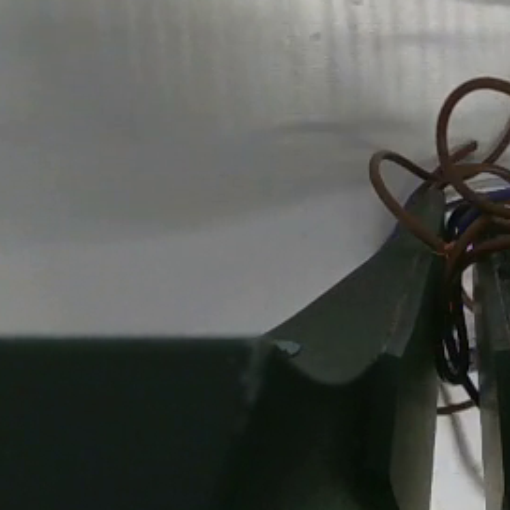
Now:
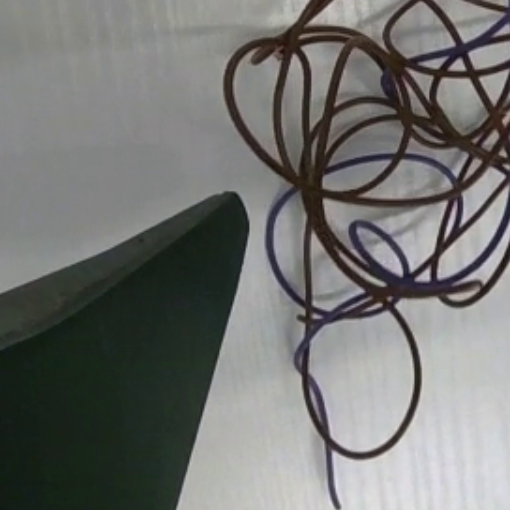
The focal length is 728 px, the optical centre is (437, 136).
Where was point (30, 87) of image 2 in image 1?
out of view
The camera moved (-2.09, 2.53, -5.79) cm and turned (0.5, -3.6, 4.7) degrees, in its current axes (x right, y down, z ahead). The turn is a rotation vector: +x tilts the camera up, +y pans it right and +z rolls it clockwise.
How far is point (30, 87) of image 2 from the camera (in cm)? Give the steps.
Match in image 1: out of view, so can't triangulate
Estimated depth ≈ 17.8 cm
